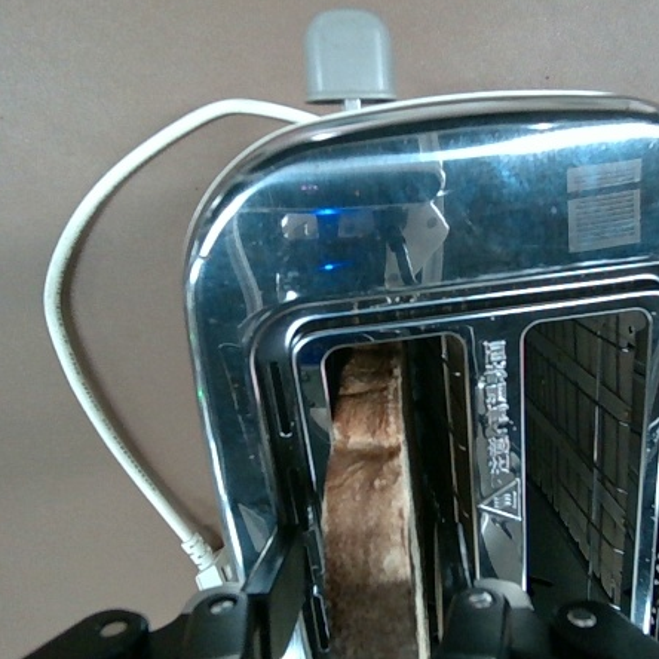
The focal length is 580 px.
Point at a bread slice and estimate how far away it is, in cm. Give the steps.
Pixel: (370, 533)
Edge pixels: (322, 523), (415, 514)
Size in pixels = sqrt((415 - 322)**2 + (523 - 514)**2) = 93 px
Real size ~ 2.1 cm
Distance from the camera = focal length * real size / size in pixels = 580 * 2.1 / 93 = 13.1 cm
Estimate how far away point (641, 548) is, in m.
0.181
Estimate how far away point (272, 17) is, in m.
0.276
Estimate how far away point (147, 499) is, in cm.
34.5
